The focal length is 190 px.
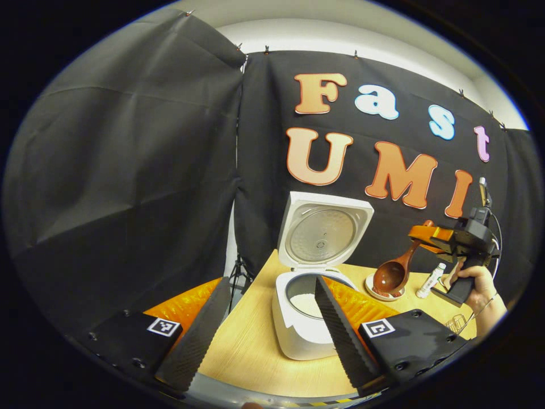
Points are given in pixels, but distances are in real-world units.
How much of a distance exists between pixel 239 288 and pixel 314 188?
1099 millimetres

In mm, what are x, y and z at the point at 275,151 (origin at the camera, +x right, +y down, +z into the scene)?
(17, -330, 957)

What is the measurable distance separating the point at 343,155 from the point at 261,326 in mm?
857

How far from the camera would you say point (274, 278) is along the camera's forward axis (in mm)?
666

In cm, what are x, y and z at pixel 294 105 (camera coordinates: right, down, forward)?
(11.9, -59.2, 82.7)

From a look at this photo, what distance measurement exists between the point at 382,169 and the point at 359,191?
17.5cm

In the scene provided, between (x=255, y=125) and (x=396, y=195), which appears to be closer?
(x=396, y=195)

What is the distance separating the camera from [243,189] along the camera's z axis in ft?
3.43

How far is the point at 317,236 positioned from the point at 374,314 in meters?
0.39

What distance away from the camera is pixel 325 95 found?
2.498ft

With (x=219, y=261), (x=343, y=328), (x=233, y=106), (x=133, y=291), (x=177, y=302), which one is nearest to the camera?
(x=343, y=328)

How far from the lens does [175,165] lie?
0.58m

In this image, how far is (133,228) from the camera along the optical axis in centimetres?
43.3

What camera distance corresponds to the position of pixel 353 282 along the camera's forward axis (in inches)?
25.63

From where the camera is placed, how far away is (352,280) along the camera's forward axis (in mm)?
665

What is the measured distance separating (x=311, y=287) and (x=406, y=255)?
1.066 ft

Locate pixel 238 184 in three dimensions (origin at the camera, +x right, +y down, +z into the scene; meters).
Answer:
(-0.197, -0.133, 1.038)

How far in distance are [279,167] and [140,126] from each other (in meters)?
0.73

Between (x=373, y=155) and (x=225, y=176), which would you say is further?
(x=225, y=176)

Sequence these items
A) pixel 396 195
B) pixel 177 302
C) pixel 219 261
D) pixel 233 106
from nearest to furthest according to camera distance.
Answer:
pixel 177 302
pixel 396 195
pixel 233 106
pixel 219 261

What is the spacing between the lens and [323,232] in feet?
1.49

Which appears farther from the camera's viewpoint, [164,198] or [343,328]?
[164,198]

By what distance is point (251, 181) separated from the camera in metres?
1.02
